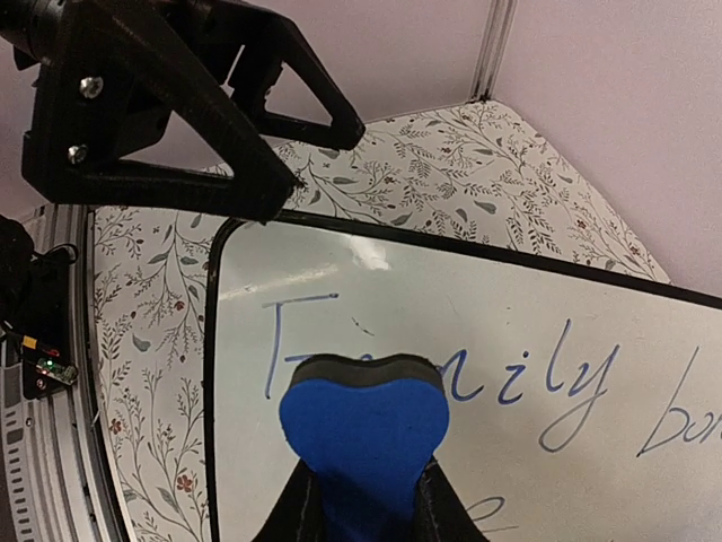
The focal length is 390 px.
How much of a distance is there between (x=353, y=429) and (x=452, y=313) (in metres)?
0.085

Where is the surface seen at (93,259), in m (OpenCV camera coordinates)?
(-0.343, -0.013, 0.406)

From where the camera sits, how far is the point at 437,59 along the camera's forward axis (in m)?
0.583

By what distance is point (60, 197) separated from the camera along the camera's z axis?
9.0 cm

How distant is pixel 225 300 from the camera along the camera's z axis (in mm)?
162

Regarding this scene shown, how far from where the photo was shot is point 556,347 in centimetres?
14.8

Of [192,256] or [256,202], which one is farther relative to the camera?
[192,256]

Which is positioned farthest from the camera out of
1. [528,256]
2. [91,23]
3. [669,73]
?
[669,73]

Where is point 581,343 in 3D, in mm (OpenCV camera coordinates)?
(95, 32, 146)

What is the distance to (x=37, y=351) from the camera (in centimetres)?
30.6

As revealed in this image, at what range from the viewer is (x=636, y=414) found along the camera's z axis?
14.8 centimetres

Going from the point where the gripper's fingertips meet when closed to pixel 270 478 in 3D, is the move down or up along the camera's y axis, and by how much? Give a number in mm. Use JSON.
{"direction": "down", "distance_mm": 57}

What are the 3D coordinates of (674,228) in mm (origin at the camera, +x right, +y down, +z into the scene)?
(434, -56, 414)

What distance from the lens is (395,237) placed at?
14.9 cm

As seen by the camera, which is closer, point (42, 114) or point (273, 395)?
point (42, 114)

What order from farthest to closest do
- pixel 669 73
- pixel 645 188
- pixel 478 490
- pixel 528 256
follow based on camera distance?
pixel 645 188 → pixel 669 73 → pixel 478 490 → pixel 528 256

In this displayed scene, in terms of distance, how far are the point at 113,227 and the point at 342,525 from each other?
0.505m

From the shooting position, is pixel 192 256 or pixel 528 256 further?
pixel 192 256

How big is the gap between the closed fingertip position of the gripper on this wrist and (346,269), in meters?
0.080

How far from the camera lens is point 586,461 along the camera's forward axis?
0.509ft

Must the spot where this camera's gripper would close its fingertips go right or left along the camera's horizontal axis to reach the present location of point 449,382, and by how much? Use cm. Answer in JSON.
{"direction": "right", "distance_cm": 3.5}

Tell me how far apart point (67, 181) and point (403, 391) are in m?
0.109

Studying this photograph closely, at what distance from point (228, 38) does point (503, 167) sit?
468 mm

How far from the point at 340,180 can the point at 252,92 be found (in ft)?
1.032

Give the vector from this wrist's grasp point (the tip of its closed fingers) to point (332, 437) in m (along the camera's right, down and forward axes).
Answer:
(-0.008, -0.016, -0.016)

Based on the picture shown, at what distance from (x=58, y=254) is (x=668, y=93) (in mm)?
814

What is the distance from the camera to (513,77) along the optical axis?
1.958 feet
